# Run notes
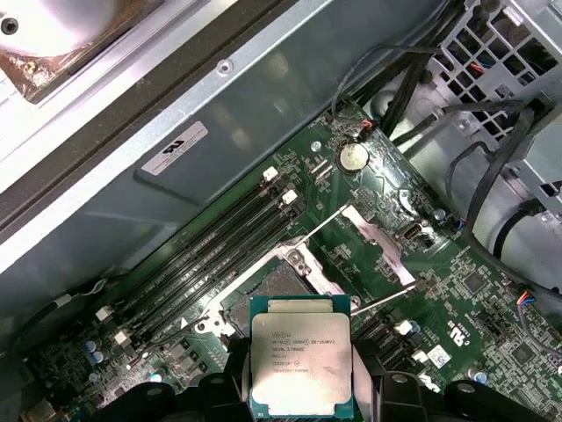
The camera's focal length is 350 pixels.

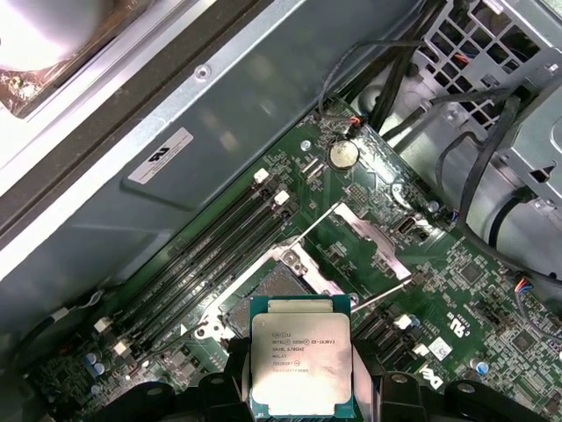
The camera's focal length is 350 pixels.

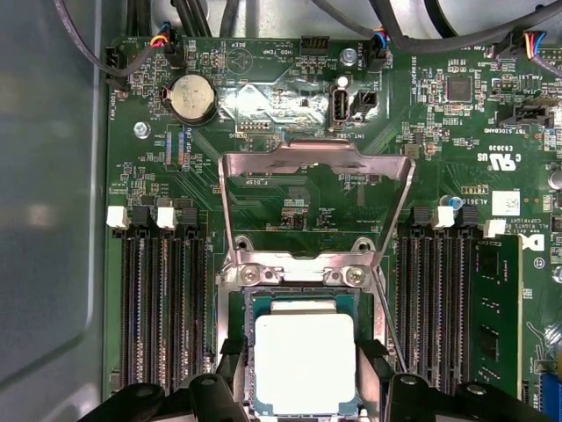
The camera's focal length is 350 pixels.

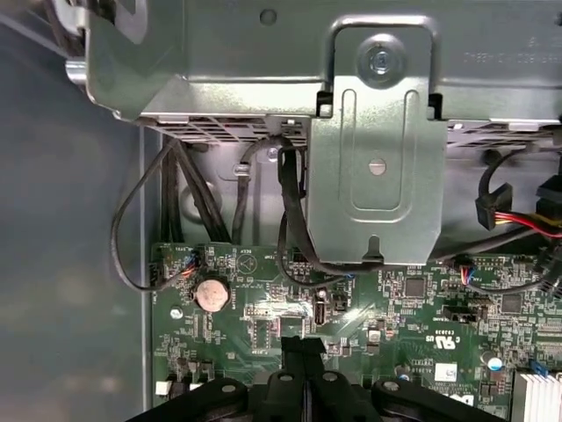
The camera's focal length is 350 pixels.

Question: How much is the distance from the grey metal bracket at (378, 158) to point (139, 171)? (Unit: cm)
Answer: Around 14.1 cm.

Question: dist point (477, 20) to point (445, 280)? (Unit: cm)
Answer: Around 14.3 cm.

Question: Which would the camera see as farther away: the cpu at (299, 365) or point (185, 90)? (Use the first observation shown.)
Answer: The cpu at (299, 365).

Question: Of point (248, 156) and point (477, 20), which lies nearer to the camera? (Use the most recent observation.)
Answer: Point (477, 20).

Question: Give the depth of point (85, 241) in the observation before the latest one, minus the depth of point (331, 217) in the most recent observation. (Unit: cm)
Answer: 2.2 cm.

